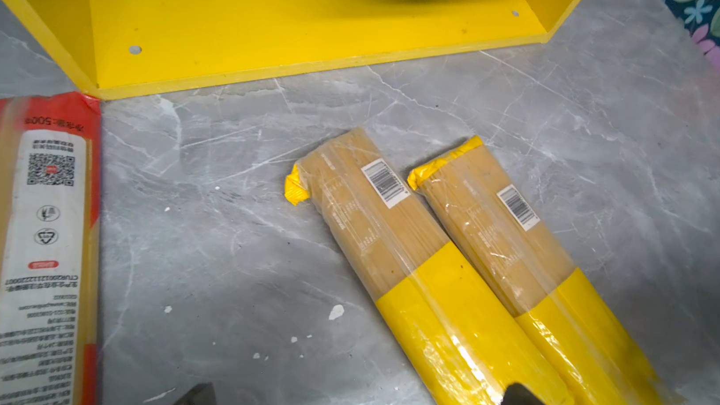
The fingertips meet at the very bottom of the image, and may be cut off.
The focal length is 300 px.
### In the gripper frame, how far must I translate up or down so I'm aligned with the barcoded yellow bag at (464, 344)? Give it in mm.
Move the gripper 70 millimeters down.

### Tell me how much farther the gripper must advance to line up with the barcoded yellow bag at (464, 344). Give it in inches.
Roughly 3.5 inches ahead of the tips.

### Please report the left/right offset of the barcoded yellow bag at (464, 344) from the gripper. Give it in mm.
It's 74 millimeters right.

